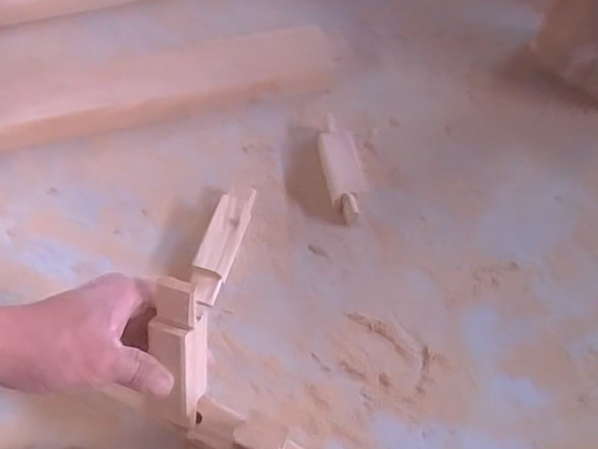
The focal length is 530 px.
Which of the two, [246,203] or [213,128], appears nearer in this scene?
[246,203]

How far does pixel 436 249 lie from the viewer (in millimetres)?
547

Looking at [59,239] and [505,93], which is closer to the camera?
[59,239]

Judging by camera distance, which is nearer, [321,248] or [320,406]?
[320,406]

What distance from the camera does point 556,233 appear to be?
55.2 cm

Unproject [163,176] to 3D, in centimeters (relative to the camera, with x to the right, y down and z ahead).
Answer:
(-15.6, -5.5, 60.9)

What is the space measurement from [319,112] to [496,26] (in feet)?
0.952

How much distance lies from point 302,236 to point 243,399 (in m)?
0.175

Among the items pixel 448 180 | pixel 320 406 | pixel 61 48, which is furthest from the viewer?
pixel 61 48

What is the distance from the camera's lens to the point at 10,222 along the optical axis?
1.878 ft

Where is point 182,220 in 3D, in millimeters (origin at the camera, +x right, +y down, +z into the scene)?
(-127, -5, 572)

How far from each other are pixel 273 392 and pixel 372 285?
14.2 cm

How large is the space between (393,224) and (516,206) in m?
0.137

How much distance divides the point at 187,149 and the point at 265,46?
168mm

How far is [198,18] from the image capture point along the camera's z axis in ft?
2.393

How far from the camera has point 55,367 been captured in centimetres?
32.4

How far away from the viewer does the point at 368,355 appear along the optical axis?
19.35 inches

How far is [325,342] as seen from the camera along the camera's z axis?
0.500 metres

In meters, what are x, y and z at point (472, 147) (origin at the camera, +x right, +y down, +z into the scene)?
(0.203, -0.091, 0.618)

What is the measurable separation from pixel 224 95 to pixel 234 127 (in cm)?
4.1

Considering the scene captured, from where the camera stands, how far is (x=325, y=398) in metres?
0.476

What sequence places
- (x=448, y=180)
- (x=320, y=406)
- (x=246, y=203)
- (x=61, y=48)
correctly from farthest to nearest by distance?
(x=61, y=48), (x=448, y=180), (x=246, y=203), (x=320, y=406)

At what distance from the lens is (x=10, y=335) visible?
32.0 centimetres
